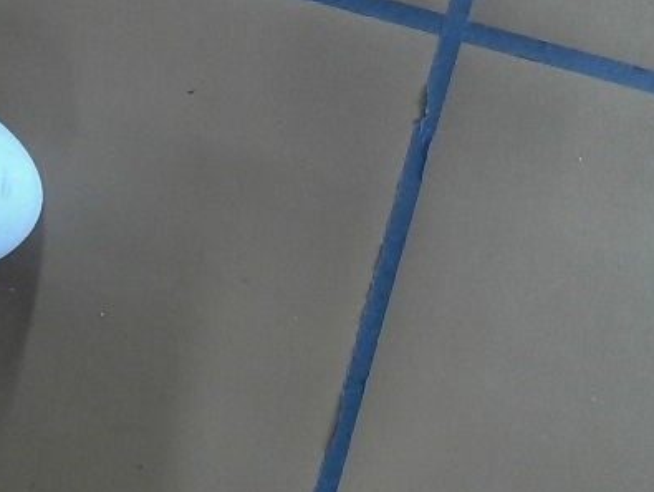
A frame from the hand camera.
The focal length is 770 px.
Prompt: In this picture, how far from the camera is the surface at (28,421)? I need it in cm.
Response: roughly 34.6 centimeters

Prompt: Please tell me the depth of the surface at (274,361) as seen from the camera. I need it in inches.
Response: roughly 13.9 inches

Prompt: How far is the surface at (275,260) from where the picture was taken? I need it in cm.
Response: roughly 35.4 centimeters

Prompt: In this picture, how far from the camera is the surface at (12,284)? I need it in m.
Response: roughly 0.345 meters

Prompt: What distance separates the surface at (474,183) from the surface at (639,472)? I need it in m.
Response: roughly 0.156 meters

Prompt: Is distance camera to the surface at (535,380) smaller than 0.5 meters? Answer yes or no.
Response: yes

